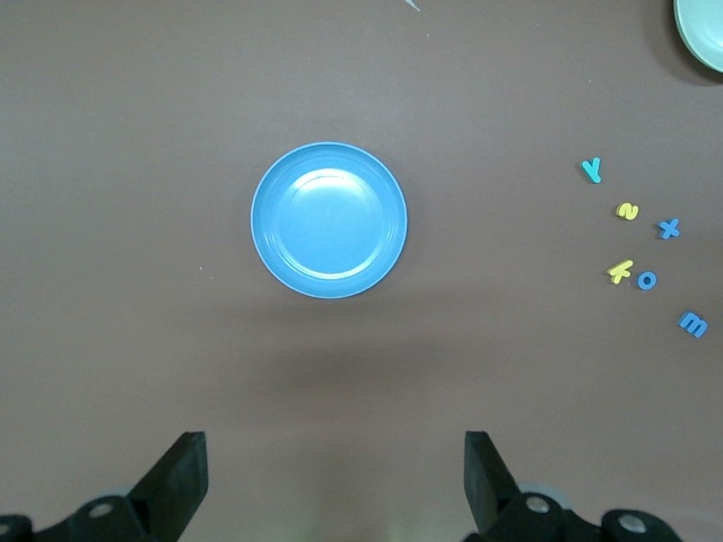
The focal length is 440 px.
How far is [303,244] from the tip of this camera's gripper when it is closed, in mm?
429

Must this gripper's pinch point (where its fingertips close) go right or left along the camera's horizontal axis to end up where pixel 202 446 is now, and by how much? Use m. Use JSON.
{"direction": "left", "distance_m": 0.049}

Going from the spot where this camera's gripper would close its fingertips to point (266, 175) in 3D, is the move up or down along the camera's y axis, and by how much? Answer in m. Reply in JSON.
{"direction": "up", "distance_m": 0.187}

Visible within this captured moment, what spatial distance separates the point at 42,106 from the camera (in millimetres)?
545

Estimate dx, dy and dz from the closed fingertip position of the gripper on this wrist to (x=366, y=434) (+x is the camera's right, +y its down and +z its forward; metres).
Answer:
(0.013, 0.166, 0.466)

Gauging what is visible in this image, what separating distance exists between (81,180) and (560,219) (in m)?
0.631

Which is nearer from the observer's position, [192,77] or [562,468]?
[192,77]

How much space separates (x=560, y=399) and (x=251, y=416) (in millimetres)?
445

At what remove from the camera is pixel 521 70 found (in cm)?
55.1

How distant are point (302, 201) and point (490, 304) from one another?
0.290 m

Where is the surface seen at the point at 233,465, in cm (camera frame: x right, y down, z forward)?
(-19.2, 27.7, 63.5)

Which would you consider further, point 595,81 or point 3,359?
point 3,359

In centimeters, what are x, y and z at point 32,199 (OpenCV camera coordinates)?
(-43.3, -10.0, 56.4)

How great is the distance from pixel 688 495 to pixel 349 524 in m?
0.516

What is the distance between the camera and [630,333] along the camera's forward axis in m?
0.614

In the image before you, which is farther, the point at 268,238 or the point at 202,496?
the point at 268,238

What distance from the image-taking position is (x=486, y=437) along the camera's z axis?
150 millimetres

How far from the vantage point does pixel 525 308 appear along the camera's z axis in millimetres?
605

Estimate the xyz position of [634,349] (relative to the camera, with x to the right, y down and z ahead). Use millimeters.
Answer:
(384, 105, 619)

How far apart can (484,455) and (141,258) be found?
0.566 meters

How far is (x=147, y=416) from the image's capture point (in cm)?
61.9

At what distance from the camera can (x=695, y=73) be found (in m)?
0.556

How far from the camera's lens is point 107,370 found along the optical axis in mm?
606

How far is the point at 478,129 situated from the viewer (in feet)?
1.844

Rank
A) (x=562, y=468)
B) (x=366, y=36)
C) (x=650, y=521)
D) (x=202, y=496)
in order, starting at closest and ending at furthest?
(x=650, y=521)
(x=202, y=496)
(x=366, y=36)
(x=562, y=468)

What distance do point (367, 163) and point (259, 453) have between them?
0.437 metres

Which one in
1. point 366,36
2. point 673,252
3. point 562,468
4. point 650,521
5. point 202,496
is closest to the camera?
point 650,521
